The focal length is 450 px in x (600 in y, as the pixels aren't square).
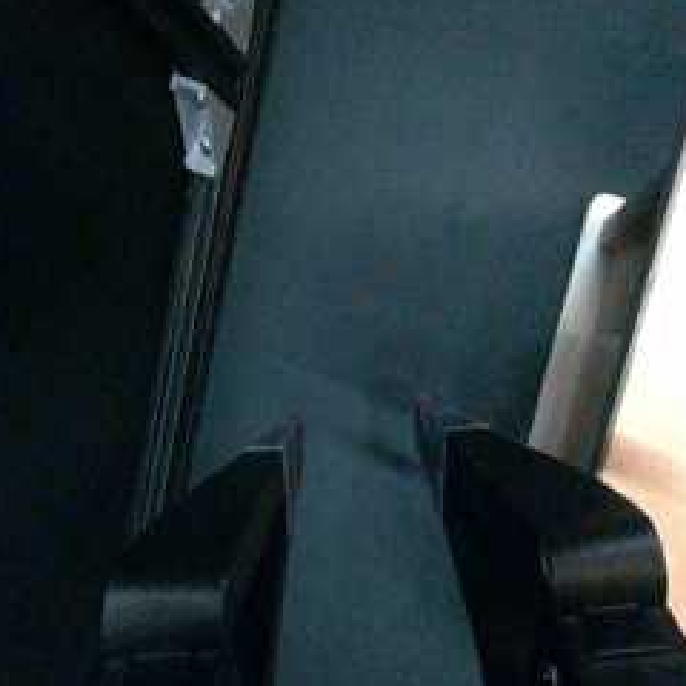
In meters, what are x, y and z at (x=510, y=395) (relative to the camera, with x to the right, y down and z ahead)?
(0.146, 0.035, 0.384)

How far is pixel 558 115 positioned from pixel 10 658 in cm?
54.6

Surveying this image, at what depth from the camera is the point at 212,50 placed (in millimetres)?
349

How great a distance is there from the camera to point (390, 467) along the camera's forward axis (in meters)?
0.412

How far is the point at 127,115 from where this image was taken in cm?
32.4

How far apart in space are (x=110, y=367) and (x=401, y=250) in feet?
0.850

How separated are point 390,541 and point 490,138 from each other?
11.26 inches

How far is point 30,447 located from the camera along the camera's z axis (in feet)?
1.035

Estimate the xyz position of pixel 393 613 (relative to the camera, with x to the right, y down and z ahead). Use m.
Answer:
(0.047, 0.191, 0.414)

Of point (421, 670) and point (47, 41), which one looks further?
point (421, 670)

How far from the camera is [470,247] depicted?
1.281ft

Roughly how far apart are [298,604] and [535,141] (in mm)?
390

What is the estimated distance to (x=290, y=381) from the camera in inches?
17.20

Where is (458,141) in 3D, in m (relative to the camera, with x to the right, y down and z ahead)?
(0.102, -0.133, 0.392)

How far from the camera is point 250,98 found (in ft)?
1.340

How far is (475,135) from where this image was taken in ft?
1.273

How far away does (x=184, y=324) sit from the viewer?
42.1cm

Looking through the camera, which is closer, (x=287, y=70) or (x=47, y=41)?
(x=47, y=41)

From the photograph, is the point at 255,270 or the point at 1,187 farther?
the point at 255,270

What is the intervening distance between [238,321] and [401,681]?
0.305 metres
